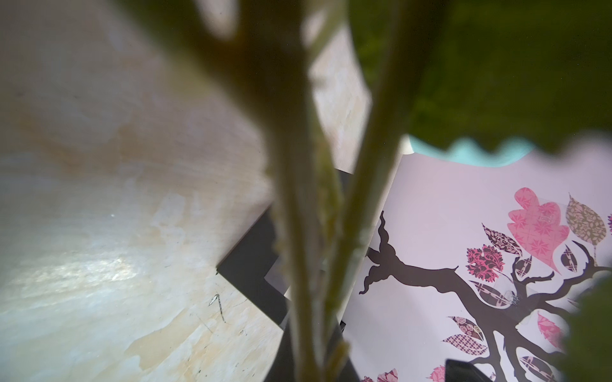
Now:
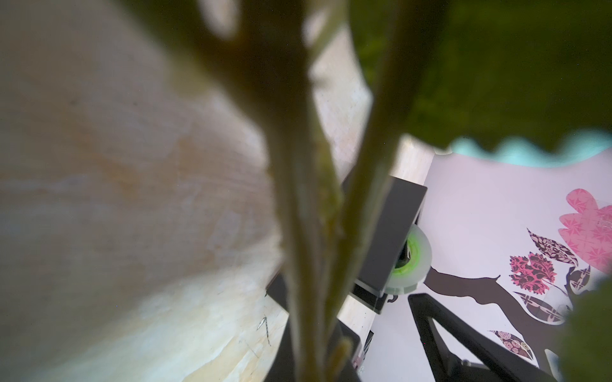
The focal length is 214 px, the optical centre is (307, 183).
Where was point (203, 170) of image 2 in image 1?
[145, 155]
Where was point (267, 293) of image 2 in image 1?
[218, 272]
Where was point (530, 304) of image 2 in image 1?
[482, 291]
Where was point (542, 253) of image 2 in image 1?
[493, 245]
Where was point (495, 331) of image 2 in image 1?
[453, 317]
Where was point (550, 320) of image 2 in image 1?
[498, 305]
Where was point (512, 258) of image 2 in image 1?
[468, 250]
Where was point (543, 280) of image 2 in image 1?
[494, 269]
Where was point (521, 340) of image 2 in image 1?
[474, 324]
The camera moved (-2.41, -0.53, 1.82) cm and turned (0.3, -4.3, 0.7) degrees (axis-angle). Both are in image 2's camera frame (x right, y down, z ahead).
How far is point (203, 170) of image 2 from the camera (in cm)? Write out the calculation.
Match in image 1: (145, 155)
Lens distortion: small
Without the rotation = (145, 155) rotated by (-0.3, 4.3, -0.7) degrees = (169, 159)
Disparity in x = 169 - 203 = -34 px
Pixels from centre = 169 - 307 = -138 px
Depth = (focal length * move right - pixels from centre * move ahead) / disparity = (214 * (-2.41) - (-138) * 1.82) / (-34) = (-515.74 - (-251.16)) / (-34) = -264.58 / (-34) = 7.8 cm
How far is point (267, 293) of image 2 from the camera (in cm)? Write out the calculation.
Match in image 1: (218, 272)
Lens distortion: small, but non-square pixels can throw off triangulation
Estimated depth ~ 12.6 cm
